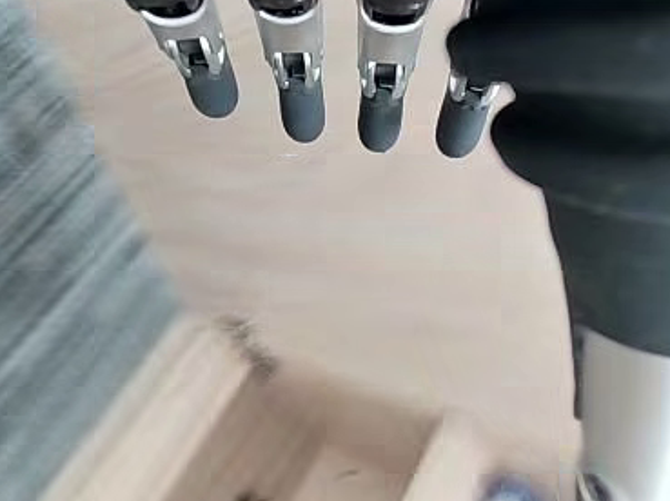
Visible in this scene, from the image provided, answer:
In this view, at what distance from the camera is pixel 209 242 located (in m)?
0.594

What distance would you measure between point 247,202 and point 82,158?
0.878 ft

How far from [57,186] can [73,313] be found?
0.148 metres

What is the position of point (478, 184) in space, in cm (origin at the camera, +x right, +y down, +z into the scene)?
(8.7, -4.0, 34.7)

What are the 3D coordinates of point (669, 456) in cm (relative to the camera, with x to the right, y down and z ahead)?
(4.3, 2.7, 7.2)

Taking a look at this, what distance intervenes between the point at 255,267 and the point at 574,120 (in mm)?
517

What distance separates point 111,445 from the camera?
2.144ft

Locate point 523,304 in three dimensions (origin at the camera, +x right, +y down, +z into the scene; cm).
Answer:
(12.7, 3.6, 38.1)

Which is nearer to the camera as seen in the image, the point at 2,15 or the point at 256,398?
the point at 2,15

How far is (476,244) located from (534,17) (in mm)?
326

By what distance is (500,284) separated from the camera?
1.253 ft

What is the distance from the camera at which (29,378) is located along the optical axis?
641mm

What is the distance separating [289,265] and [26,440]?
0.388 metres

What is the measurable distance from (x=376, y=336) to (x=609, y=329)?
1.461ft

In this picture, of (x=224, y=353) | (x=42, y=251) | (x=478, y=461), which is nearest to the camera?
(x=478, y=461)

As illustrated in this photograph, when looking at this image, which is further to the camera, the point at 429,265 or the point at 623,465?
the point at 429,265

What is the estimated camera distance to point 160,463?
0.706m

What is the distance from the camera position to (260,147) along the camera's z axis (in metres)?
0.453

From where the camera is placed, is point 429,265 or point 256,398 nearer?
point 429,265

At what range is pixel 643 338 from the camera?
0.218 feet

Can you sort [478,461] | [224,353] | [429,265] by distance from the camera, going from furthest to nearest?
[224,353] → [478,461] → [429,265]

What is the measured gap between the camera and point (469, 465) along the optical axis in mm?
530

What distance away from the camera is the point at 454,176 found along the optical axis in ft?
1.162
